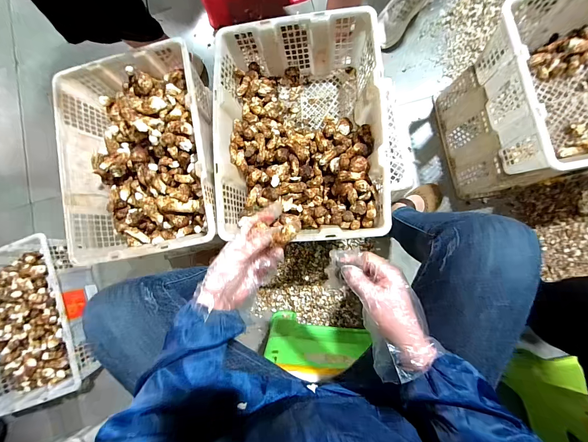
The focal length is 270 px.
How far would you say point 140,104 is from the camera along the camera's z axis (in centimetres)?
60.9

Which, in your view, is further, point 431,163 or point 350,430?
point 431,163

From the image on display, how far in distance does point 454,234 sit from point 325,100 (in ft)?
1.659

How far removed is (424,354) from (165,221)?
66.2cm

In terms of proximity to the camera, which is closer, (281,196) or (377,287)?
(377,287)

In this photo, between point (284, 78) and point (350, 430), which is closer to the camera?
point (350, 430)

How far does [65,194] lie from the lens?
609 mm

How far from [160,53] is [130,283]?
1.773ft

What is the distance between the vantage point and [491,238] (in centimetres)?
34.9

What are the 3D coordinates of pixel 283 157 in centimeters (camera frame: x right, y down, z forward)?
(-2.6, -15.6, 64.4)

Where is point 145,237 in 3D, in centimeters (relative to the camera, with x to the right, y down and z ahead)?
(-40.1, 4.4, 70.6)

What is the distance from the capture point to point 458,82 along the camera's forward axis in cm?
74.2

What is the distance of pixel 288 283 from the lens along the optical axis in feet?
2.795

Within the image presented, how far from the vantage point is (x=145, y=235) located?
0.708m

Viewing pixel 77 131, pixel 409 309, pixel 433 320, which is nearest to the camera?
pixel 409 309

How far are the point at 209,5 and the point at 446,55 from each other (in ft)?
2.651

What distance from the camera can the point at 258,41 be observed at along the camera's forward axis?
60.6 cm

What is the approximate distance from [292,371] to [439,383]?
0.343 meters

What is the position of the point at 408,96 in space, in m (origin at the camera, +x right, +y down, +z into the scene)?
(0.378, -0.412, 0.876)

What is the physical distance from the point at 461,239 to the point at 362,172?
25.1 centimetres

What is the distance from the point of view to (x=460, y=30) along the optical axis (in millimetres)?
877

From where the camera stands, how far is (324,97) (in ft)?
2.378

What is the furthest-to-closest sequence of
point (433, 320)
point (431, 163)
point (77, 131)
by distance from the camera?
1. point (431, 163)
2. point (77, 131)
3. point (433, 320)
